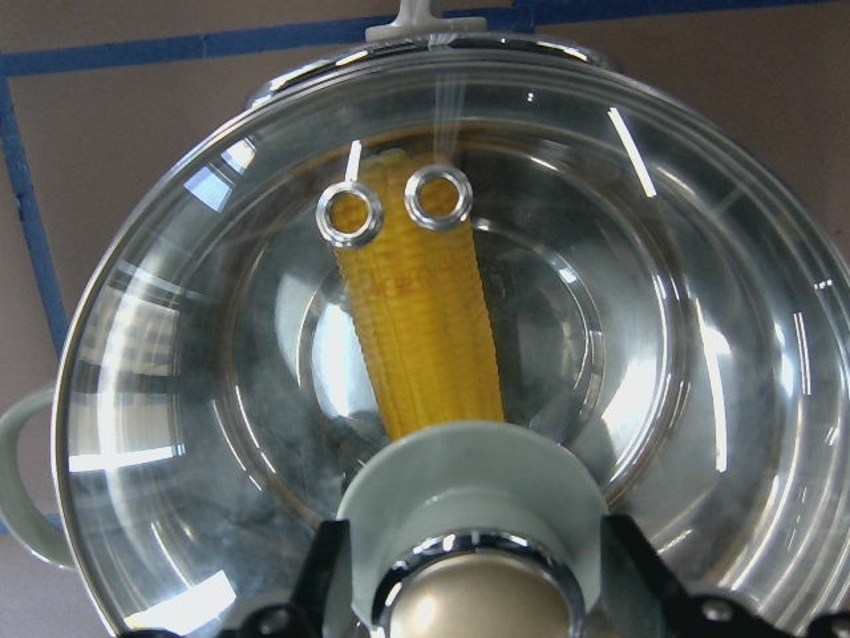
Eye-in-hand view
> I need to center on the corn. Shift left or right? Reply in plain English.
Pretty sure it's left.
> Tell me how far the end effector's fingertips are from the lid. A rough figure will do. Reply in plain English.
My estimate: 126mm.
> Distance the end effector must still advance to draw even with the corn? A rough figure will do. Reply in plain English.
Approx. 54mm.
